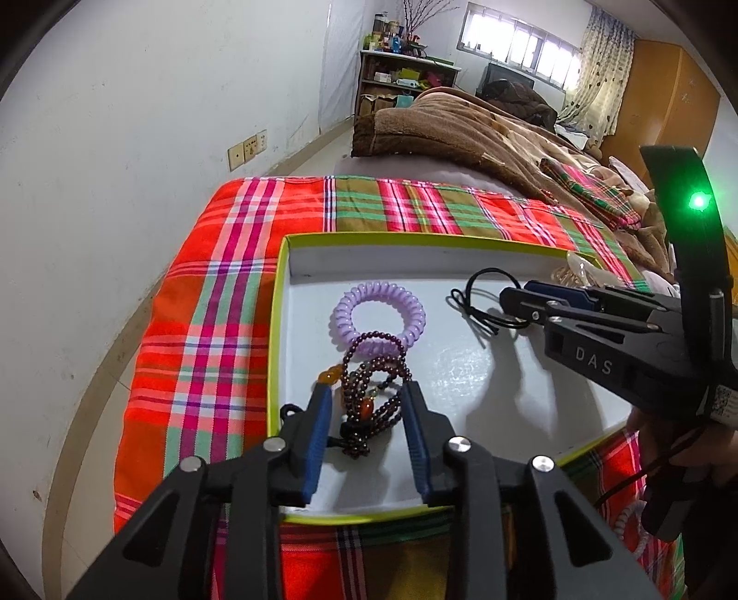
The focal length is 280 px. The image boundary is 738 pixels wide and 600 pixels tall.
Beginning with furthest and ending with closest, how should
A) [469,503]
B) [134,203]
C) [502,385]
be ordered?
1. [134,203]
2. [502,385]
3. [469,503]

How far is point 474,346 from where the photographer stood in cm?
16.8

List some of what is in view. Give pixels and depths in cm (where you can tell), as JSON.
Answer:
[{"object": "dark red beaded bracelet", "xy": [374, 369]}, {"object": "purple coil hair tie", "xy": [378, 314]}, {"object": "white wall", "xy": [139, 116]}, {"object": "plaid cloth", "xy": [208, 323], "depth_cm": 15.5}, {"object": "white coil tie", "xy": [627, 531]}, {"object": "black elastic hair tie", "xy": [485, 314]}]

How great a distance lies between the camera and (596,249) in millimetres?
287

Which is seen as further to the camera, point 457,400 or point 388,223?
point 388,223

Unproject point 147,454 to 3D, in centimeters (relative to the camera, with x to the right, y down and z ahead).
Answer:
(-11.2, 7.1, 10.1)

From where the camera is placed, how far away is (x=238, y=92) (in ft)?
2.206

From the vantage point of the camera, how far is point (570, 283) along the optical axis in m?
0.187

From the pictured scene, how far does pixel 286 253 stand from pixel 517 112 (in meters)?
2.292

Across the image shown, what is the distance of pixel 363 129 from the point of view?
1.259 feet

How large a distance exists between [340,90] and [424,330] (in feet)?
6.431

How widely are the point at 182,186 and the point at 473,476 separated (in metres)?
0.931

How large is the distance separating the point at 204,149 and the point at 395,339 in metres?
0.913

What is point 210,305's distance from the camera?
163 millimetres

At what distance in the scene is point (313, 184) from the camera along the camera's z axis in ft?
0.832

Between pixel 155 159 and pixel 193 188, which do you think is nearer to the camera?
pixel 155 159

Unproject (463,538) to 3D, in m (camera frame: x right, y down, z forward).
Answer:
(0.022, 0.049, 0.045)

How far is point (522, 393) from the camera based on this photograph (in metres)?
0.150
